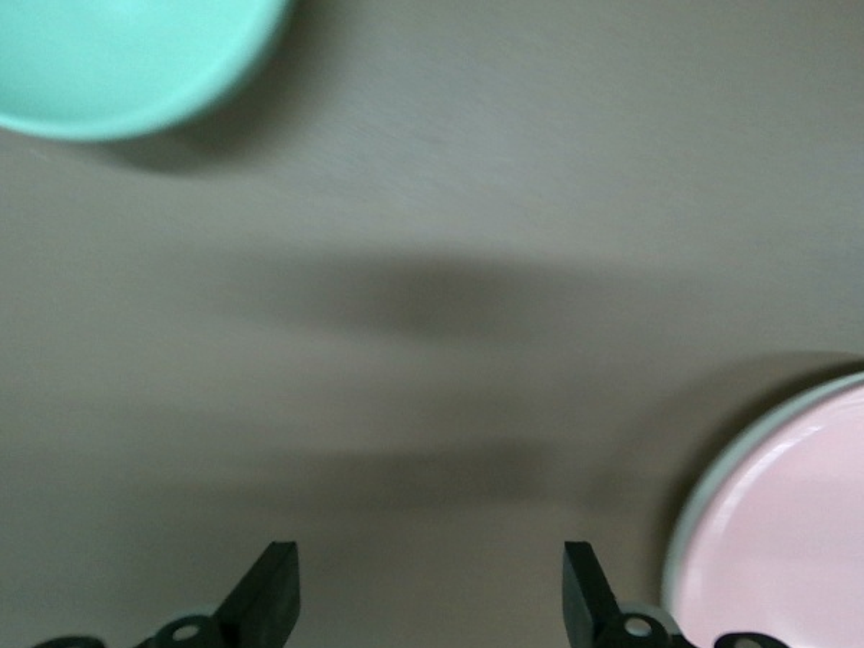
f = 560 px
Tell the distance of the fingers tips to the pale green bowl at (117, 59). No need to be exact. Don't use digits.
twenty centimetres
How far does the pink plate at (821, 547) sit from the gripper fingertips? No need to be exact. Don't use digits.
twenty-two centimetres
